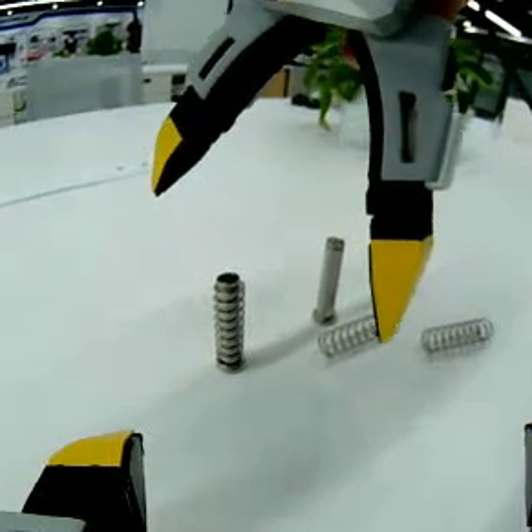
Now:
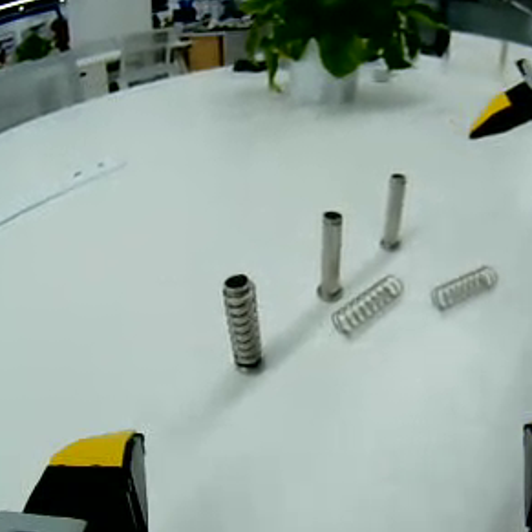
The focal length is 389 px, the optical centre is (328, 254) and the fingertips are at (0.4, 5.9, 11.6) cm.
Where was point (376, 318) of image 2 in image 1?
[362, 348]
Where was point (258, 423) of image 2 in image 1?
[224, 418]
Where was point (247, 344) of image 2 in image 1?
[231, 342]
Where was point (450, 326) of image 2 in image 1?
[435, 368]
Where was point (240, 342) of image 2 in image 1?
[224, 339]
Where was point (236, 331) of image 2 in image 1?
[222, 327]
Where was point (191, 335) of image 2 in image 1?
[183, 329]
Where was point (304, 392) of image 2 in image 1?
[276, 399]
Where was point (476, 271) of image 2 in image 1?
[472, 321]
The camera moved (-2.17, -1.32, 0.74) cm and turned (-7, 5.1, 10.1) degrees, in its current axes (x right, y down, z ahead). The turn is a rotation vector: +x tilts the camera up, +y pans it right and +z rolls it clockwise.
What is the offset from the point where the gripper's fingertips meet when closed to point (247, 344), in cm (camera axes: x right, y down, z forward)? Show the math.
Same point in image 1: (231, 342)
Lens distortion: small
With the camera's turn undone = (231, 342) rotated by (7, -5.1, -10.1) degrees = (209, 313)
Disparity in x = 209 − 247 = -38 px
Pixels from centre = 209 − 328 = -119 px
Depth = (focal length × move right − pixels from centre × move ahead) / disparity = (389 × (-2.17) − (-119) × 0.74) / (-38) = (-844.13 − (-88.06)) / (-38) = -756.07 / (-38) = 19.9 cm
Right of the camera ≈ -4.3 cm
Down from the camera ≈ 4.8 cm
From the fingertips = (right, down, depth) − fingertips = (-4.3, 4.8, 19.9) − (0.4, 5.9, 11.6) = (-4.7, -1.1, 8.3) cm
Between the fingers? no
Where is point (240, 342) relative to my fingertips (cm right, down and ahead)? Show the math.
Same point in image 1: (224, 339)
Lens distortion: small
With the camera's turn undone = (224, 339) rotated by (7, -5.1, -10.1) degrees = (201, 312)
Disparity in x = 201 − 240 = -39 px
Pixels from centre = 201 − 328 = -127 px
Depth = (focal length × move right − pixels from centre × move ahead) / disparity = (389 × (-2.17) − (-127) × 0.74) / (-39) = (-844.13 − (-93.98)) / (-39) = -750.15 / (-39) = 19.2 cm
Right of the camera ≈ -4.5 cm
Down from the camera ≈ 4.5 cm
From the fingertips = (right, down, depth) − fingertips = (-4.5, 4.5, 19.2) − (0.4, 5.9, 11.6) = (-4.9, -1.4, 7.6) cm
Between the fingers? no
